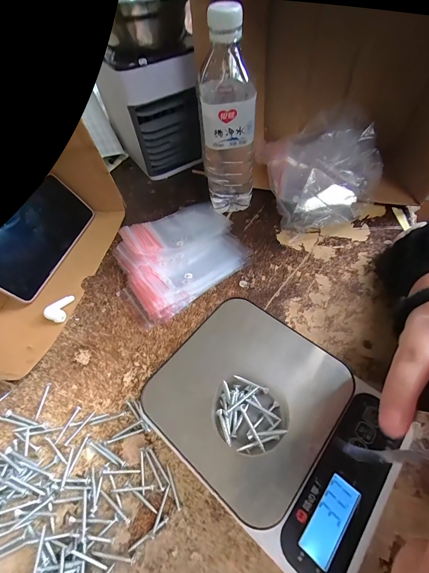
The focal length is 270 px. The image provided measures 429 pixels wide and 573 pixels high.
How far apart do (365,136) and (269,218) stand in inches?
7.29

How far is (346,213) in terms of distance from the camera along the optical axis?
1.219 ft

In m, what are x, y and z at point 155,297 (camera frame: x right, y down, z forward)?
(-0.065, 0.012, 0.302)

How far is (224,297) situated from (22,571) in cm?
27.5

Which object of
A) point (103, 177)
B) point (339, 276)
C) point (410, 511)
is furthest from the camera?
point (103, 177)

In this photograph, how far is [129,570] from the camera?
19.9 centimetres

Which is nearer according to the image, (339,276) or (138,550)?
(138,550)

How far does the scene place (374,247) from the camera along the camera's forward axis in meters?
0.348

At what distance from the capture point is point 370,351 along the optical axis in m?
0.273

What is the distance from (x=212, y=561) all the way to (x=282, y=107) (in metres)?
0.626

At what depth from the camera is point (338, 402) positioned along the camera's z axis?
22.6 centimetres

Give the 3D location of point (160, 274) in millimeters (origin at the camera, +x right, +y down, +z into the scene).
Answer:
(-65, -15, 328)

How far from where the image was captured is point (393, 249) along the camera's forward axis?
1.046 ft

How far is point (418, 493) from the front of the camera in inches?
8.16

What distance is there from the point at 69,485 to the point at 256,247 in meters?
0.310

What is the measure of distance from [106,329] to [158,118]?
1.087ft

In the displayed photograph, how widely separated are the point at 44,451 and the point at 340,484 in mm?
248

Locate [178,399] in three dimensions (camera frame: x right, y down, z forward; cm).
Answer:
(-3.1, 9.6, 23.2)

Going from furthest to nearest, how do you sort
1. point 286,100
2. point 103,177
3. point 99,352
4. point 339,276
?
1. point 286,100
2. point 103,177
3. point 339,276
4. point 99,352

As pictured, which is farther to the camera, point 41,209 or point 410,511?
point 41,209

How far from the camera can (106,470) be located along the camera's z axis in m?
0.230

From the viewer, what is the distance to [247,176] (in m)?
0.372

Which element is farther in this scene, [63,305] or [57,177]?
[57,177]
